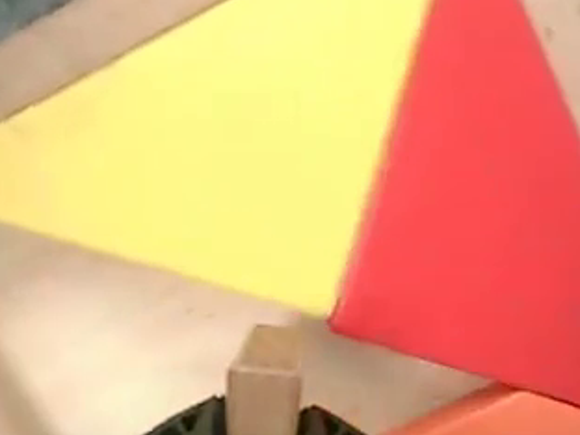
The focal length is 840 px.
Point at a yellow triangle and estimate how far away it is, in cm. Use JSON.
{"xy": [216, 157], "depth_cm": 12.6}
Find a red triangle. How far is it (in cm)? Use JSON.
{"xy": [493, 268], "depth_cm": 13.4}
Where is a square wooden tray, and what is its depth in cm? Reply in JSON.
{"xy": [38, 352], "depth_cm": 13.5}
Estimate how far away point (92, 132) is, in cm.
12.4
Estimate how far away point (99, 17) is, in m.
0.122
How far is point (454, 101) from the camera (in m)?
0.128
